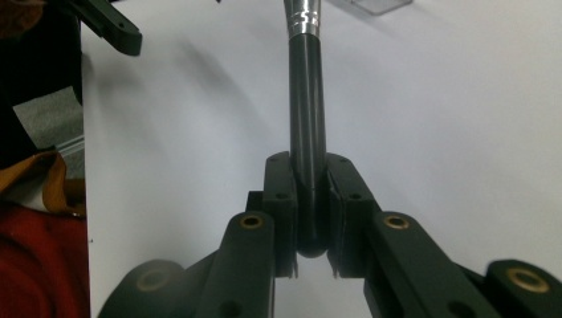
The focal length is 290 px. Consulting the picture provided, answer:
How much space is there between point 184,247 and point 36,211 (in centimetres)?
18.7

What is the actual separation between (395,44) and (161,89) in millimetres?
232

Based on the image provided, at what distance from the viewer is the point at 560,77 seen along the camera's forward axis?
0.225 m

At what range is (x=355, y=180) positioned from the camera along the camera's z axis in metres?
0.081

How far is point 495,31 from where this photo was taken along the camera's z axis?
0.274m

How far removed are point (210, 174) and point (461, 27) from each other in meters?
0.282

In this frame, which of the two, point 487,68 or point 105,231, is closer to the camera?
point 105,231

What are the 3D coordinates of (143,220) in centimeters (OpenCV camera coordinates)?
(-9.0, 4.1, 18.9)

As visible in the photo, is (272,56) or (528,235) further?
(272,56)

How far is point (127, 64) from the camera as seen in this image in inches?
12.52

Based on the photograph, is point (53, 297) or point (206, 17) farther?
point (206, 17)

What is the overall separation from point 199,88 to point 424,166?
8.04 inches

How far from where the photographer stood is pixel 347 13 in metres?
0.328

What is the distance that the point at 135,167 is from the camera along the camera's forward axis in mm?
219

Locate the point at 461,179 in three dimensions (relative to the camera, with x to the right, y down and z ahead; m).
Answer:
(0.114, 0.013, 0.180)

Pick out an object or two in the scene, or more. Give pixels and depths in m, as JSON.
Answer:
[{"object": "round black handle", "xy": [306, 113], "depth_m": 0.090}]

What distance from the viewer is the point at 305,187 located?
8.7cm

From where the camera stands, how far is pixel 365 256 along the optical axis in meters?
0.073
